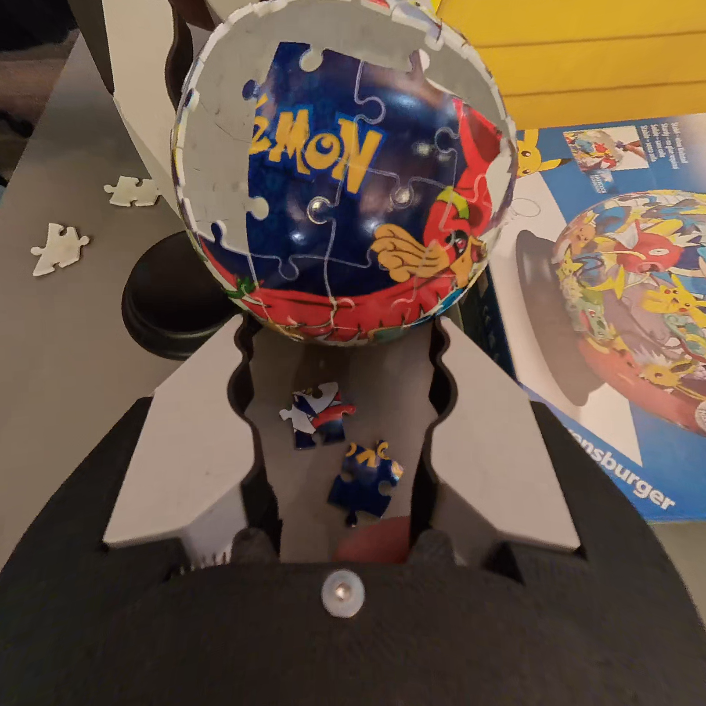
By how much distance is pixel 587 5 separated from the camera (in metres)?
0.17

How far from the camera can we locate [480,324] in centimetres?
17.3

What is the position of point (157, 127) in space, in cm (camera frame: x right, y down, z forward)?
(-7.9, -9.0, 13.9)

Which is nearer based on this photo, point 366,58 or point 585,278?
point 366,58

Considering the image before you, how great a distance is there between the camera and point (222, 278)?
0.12 m

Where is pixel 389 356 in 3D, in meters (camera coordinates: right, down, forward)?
(0.019, 0.002, 0.193)

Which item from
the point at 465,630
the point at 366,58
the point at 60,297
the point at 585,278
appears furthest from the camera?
the point at 60,297

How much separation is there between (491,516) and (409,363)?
0.13 m

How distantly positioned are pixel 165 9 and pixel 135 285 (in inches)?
4.86

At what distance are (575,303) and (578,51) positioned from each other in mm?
143

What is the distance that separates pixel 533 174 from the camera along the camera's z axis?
0.591ft

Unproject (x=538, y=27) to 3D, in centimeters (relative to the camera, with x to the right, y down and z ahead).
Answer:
(9.0, -15.7, 17.4)

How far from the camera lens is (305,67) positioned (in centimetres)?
9.0

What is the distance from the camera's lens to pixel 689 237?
160 millimetres

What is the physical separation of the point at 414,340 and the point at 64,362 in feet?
0.63

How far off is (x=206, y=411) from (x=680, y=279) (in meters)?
0.19

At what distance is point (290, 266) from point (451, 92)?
0.06m

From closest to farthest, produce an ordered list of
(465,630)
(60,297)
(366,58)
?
(465,630)
(366,58)
(60,297)

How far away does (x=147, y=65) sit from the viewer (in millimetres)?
135

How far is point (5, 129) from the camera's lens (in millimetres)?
1281

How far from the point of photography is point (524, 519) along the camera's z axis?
0.06m

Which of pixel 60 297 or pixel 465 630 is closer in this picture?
pixel 465 630

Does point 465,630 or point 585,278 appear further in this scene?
point 585,278
